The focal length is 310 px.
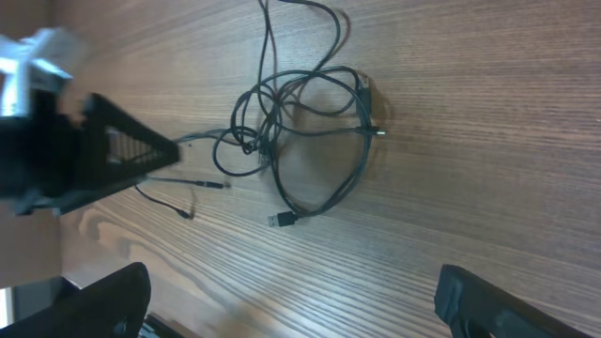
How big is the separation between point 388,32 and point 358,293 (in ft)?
0.85

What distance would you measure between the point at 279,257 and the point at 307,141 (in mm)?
146

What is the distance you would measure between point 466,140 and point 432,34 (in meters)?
0.10

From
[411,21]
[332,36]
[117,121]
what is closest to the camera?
[117,121]

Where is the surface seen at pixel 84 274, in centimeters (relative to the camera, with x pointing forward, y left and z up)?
(69.4, 49.1, -24.5)

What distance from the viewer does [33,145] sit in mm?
178

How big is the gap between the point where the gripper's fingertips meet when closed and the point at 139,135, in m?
0.19

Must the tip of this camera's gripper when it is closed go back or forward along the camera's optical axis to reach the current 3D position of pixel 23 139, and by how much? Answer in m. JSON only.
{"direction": "forward", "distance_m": 0.082}

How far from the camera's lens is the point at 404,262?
0.939 feet

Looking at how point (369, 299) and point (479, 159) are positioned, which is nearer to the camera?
point (479, 159)

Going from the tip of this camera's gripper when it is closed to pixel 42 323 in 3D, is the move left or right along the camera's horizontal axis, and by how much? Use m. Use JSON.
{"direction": "left", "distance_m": 0.049}

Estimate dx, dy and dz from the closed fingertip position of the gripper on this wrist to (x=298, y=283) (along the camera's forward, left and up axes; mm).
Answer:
(262, -1, -100)

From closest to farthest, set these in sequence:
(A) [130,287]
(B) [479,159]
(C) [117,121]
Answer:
(A) [130,287] < (C) [117,121] < (B) [479,159]

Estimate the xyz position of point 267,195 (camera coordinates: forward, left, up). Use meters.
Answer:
(0.372, 0.037, -0.033)

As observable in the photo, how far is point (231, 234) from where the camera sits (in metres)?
0.41

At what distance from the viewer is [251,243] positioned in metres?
0.39

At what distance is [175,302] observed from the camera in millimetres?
500

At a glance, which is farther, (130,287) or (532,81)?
(532,81)

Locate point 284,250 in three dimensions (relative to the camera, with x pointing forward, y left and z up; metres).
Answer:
(0.365, 0.016, -0.098)

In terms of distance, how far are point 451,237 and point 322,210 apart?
0.13 meters

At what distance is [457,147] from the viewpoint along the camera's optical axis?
254 mm

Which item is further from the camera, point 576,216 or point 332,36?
point 332,36

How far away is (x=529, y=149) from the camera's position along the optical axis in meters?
0.23

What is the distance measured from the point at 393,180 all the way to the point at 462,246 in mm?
79

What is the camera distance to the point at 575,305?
0.22 m

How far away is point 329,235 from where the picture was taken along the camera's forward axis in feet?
1.08

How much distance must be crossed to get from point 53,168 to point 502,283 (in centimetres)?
33.3
